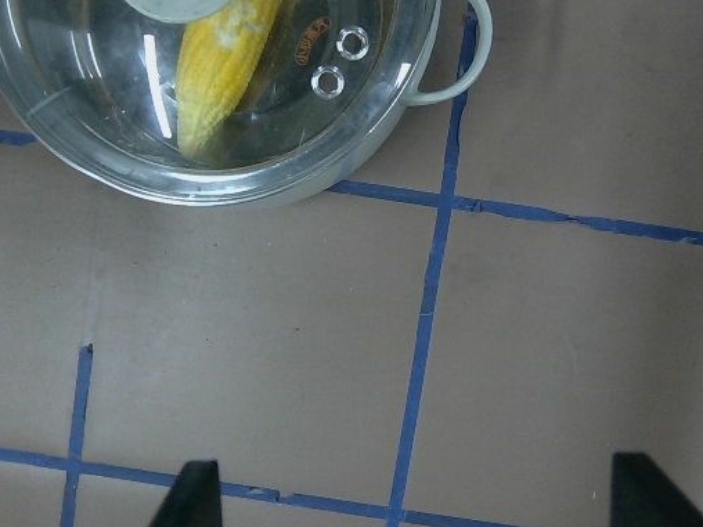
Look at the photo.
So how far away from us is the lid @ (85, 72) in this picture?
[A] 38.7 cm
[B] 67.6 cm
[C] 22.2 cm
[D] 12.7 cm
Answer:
[A] 38.7 cm
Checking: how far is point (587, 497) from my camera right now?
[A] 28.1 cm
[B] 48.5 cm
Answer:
[B] 48.5 cm
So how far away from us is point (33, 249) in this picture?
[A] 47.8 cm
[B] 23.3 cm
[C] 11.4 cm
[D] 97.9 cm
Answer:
[A] 47.8 cm
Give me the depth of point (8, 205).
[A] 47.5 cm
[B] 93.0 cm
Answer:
[A] 47.5 cm
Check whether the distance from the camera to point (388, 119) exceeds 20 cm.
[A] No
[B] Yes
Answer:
[B] Yes
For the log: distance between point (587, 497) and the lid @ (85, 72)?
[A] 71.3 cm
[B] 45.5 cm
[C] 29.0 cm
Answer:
[B] 45.5 cm
